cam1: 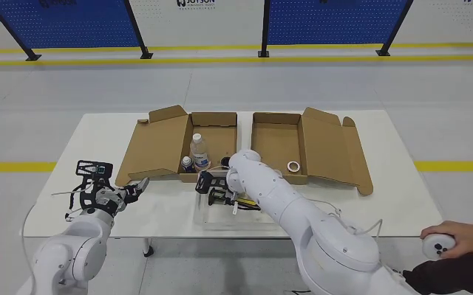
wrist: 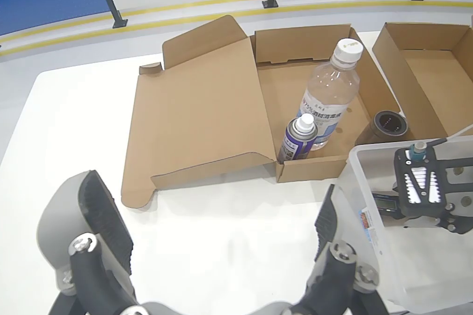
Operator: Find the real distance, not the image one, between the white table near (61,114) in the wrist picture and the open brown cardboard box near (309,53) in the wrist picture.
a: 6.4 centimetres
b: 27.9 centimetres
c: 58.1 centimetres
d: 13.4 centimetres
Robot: c: 58.1 centimetres
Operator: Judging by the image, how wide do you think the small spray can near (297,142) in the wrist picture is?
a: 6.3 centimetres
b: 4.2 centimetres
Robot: b: 4.2 centimetres
